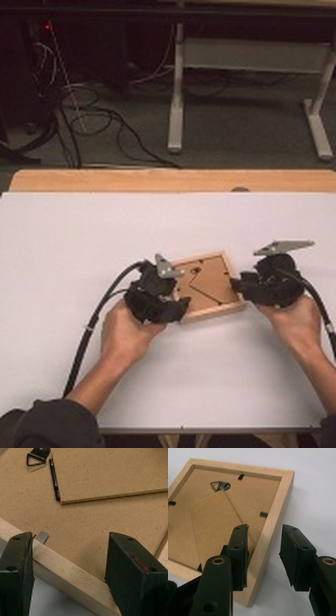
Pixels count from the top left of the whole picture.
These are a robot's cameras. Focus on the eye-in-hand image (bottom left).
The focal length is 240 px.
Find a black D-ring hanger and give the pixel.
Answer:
(38, 455)

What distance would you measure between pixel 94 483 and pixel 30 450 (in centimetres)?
4.3

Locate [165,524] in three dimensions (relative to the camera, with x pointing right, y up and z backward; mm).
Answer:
(38, 3, -120)

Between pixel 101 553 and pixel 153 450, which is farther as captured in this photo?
pixel 153 450

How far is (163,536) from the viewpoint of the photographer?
4.62 inches

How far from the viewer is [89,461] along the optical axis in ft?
0.425

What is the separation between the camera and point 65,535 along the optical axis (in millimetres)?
108

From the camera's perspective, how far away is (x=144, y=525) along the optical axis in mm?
118

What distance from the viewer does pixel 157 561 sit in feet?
0.245

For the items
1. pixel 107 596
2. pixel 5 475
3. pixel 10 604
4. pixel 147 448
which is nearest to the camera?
pixel 10 604

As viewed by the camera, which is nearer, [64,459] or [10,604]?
[10,604]

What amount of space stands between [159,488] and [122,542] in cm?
5.2

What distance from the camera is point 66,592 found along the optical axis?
0.120 m

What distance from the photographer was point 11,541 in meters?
0.084

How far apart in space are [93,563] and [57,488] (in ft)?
0.135

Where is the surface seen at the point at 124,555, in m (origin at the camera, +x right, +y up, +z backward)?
(0.013, -0.008, -0.081)

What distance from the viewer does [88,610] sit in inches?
5.06
